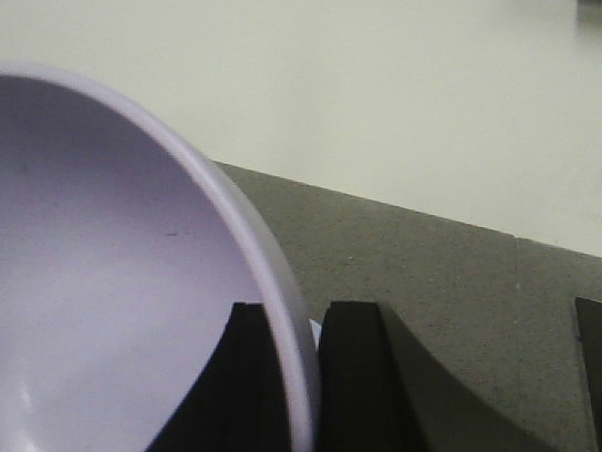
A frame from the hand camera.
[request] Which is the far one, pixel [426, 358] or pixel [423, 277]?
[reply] Pixel [423, 277].
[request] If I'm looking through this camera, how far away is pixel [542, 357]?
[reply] 51.4cm.
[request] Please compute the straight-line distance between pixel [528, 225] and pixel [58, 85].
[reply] 67.0cm.
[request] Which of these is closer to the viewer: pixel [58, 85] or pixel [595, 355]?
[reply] Pixel [58, 85].
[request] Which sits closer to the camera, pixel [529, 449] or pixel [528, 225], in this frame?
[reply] Pixel [529, 449].
